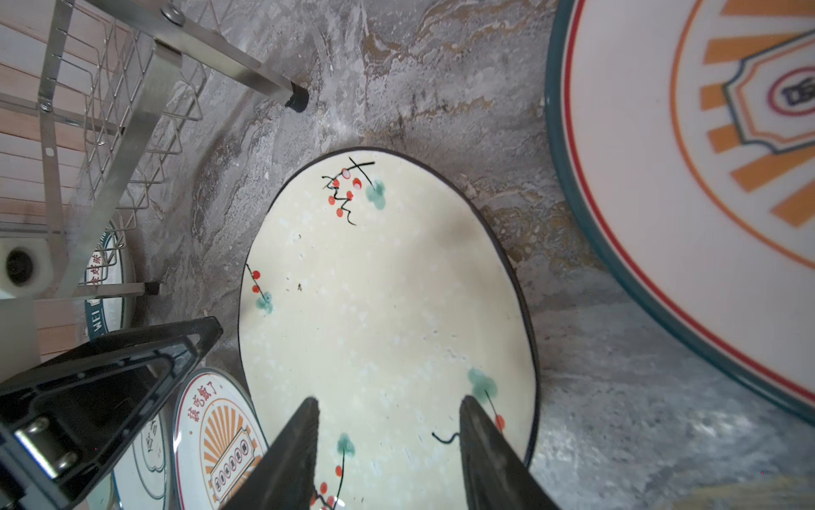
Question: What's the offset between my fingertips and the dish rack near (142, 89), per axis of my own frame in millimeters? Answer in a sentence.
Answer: It's 135 mm to the left, 92 mm up and 109 mm forward.

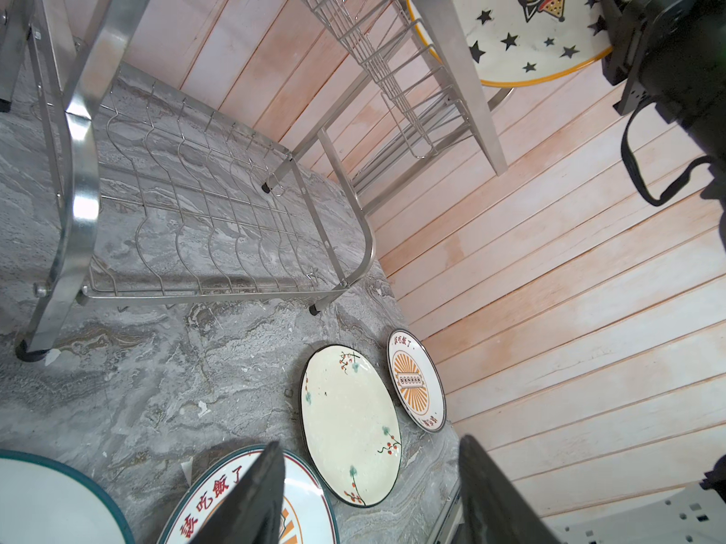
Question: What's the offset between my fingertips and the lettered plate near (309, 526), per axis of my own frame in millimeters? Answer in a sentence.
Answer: It's 64 mm to the left, 258 mm down and 106 mm forward.

